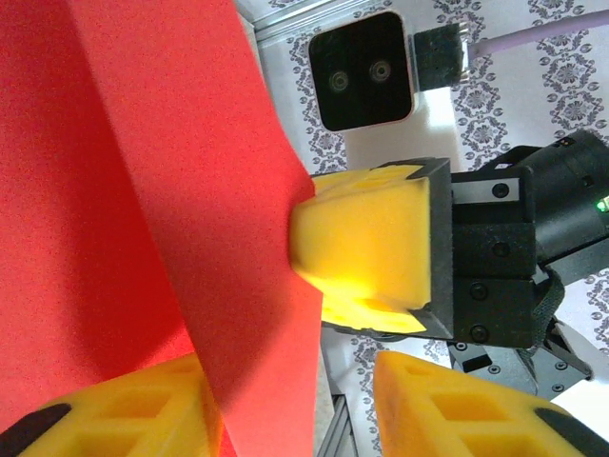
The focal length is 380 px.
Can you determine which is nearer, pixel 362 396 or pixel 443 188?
pixel 443 188

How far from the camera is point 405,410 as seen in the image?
0.067 m

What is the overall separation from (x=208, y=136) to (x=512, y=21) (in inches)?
28.27

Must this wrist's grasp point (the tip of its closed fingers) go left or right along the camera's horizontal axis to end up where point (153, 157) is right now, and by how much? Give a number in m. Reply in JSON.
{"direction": "left", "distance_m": 0.023}

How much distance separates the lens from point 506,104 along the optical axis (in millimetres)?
608

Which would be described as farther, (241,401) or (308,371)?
(308,371)

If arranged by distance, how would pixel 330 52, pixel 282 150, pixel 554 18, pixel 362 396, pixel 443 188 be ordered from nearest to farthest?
1. pixel 282 150
2. pixel 443 188
3. pixel 330 52
4. pixel 554 18
5. pixel 362 396

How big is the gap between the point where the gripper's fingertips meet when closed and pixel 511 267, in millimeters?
89

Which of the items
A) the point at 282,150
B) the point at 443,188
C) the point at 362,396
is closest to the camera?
the point at 282,150

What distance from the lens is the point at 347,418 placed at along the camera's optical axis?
73.6cm

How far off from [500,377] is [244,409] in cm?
18.5

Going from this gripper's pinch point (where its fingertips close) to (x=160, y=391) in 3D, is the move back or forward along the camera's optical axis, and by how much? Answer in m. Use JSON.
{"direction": "back", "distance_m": 0.024}

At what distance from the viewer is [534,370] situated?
0.216 meters

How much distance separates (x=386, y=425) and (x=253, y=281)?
0.042 meters

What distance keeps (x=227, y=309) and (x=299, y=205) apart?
0.099ft

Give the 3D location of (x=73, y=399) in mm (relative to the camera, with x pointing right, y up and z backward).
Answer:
(-40, -30, -65)

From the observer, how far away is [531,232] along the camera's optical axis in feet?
0.431

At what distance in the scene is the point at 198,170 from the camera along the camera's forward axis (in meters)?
0.065

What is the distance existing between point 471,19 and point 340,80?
23.78 inches

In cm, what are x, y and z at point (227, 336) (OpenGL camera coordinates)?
(-1.4, -2.1, -7.4)

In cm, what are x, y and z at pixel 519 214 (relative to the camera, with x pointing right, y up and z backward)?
(8.3, 0.6, -14.0)

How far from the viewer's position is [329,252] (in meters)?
0.088

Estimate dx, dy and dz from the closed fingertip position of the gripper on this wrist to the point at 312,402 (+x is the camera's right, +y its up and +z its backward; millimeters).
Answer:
(3, -13, -10)

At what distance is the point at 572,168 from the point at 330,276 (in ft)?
0.544

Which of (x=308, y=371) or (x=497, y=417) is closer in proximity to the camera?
(x=497, y=417)

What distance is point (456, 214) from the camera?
15.2cm

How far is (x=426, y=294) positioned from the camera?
0.306ft
